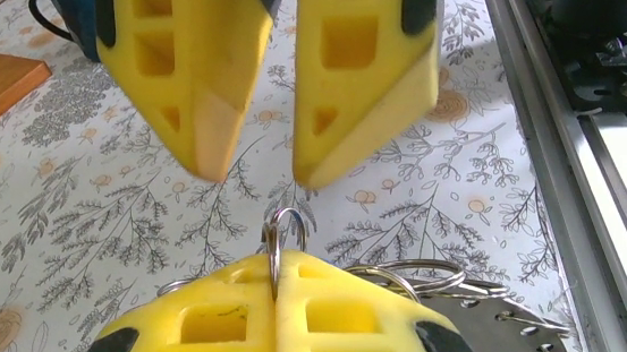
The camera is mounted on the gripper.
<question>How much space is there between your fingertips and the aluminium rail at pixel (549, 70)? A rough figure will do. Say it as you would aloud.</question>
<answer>Three hundred forty millimetres.</answer>
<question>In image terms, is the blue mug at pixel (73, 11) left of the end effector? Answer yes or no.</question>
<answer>Yes.</answer>
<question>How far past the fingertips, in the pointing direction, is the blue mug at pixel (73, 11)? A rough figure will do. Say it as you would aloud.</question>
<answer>Three hundred eighty millimetres.</answer>
